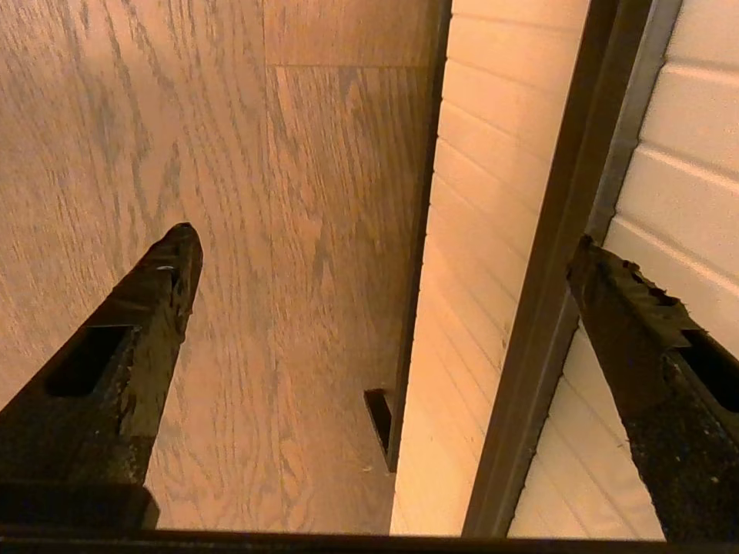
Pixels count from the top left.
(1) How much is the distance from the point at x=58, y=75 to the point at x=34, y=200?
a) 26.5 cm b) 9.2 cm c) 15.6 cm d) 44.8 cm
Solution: b
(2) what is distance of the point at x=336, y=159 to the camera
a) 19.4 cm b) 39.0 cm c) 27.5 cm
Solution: b
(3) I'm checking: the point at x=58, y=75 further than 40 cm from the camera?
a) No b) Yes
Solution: a
